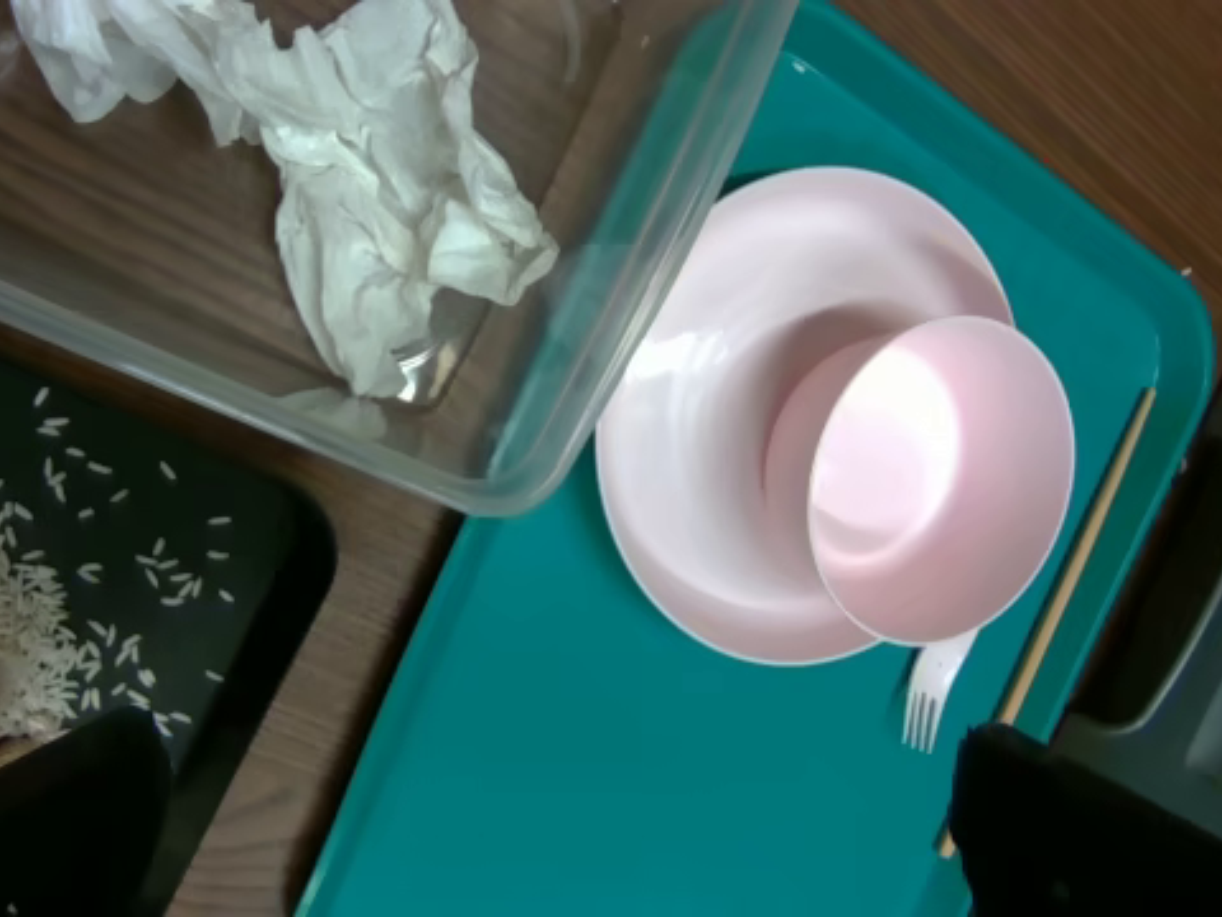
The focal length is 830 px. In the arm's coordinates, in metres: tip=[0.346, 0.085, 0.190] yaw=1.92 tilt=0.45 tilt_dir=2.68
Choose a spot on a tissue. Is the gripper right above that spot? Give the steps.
Tissue: at (411, 220)
Where the gripper would land: (368, 474)
Error right in the picture ≈ 0.014 m
Error up in the picture ≈ 0.082 m
Picture right, in the arm's axes = (cos(yaw), sin(yaw)) = (cos(1.92), sin(1.92)) = (-0.342, 0.940)
Picture up, in the arm's axes = (-sin(yaw), cos(yaw)) = (-0.940, -0.342)
Move = error right × picture right + error up × picture up = 0.014 × (-0.342, 0.940) + 0.082 × (-0.940, -0.342) = (-0.082, -0.015) m
Target = tip + move = (0.346, 0.085) + (-0.082, -0.015) = (0.264, 0.070) m
Length of the move = √((-0.082)² + (-0.015)²) = 0.083 m
Lined up (within 0.02 m)? 0.083 ≥ 0.02, so no
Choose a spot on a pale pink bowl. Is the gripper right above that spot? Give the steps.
Pale pink bowl: at (925, 429)
Where the gripper would land: (368, 474)
Error right in the picture ≈ 0.225 m
Error up in the picture ≈ 0.010 m
Picture right, in the arm's axes = (cos(yaw), sin(yaw)) = (cos(1.92), sin(1.92)) = (-0.342, 0.940)
Picture up, in the arm's axes = (-sin(yaw), cos(yaw)) = (-0.940, -0.342)
Move = error right × picture right + error up × picture up = 0.225 × (-0.342, 0.940) + 0.010 × (-0.940, -0.342) = (-0.086, 0.208) m
Target = tip + move = (0.346, 0.085) + (-0.086, 0.208) = (0.260, 0.293) m
Length of the move = √((-0.086)² + 0.208²) = 0.225 m
Lined up (within 0.02 m)? 0.225 ≥ 0.02, so no
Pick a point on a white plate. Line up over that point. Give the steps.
White plate: at (833, 258)
Where the gripper would land: (368, 474)
Error right in the picture ≈ 0.176 m
Error up in the picture ≈ 0.076 m
Picture right, in the arm's axes = (cos(yaw), sin(yaw)) = (cos(1.92), sin(1.92)) = (-0.342, 0.940)
Picture up, in the arm's axes = (-sin(yaw), cos(yaw)) = (-0.940, -0.342)
Move = error right × picture right + error up × picture up = 0.176 × (-0.342, 0.940) + 0.076 × (-0.940, -0.342) = (-0.132, 0.139) m
Target = tip + move = (0.346, 0.085) + (-0.132, 0.139) = (0.214, 0.224) m
Length of the move = √((-0.132)² + 0.139²) = 0.192 m
Already lined up (within 0.02 m)? 0.192 ≥ 0.02, so no
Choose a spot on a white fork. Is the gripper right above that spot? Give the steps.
White fork: at (935, 686)
Where the gripper would land: (368, 474)
Error right in the picture ≈ 0.241 m
Error up in the picture ≈ -0.106 m
Picture right, in the arm's axes = (cos(yaw), sin(yaw)) = (cos(1.92), sin(1.92)) = (-0.342, 0.940)
Picture up, in the arm's axes = (-sin(yaw), cos(yaw)) = (-0.940, -0.342)
Move = error right × picture right + error up × picture up = 0.241 × (-0.342, 0.940) + (-0.106) × (-0.940, -0.342) = (0.017, 0.263) m
Target = tip + move = (0.346, 0.085) + (0.017, 0.263) = (0.363, 0.348) m
Length of the move = √(0.017² + 0.263²) = 0.264 m
Lined up (within 0.02 m)? 0.264 ≥ 0.02, so no
